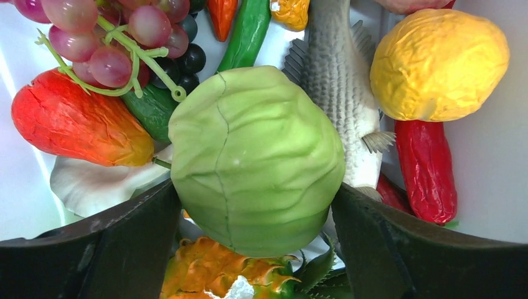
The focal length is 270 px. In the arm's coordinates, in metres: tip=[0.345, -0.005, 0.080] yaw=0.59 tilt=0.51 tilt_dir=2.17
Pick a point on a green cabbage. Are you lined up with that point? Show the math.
Green cabbage: pixel (257, 171)
Where the gripper would land: (255, 186)
Error right in the picture ~ 0.002 m
Error up in the picture ~ 0.029 m
Picture right, in the arm's axes = (cos(yaw), sin(yaw)) = (cos(0.59), sin(0.59)) = (0.831, 0.556)
Picture up, in the arm's axes = (-sin(yaw), cos(yaw)) = (-0.556, 0.831)
Move = error right * picture right + error up * picture up = 0.002 * (0.831, 0.556) + 0.029 * (-0.556, 0.831) = (-0.014, 0.025) m
Goal = tip + move = (0.345, -0.005) + (-0.014, 0.025) = (0.331, 0.020) m
Length of the move = sqrt((-0.014)**2 + 0.025**2) = 0.029 m
Lined up (within 0.02 m)? 0.029 >= 0.02, so no
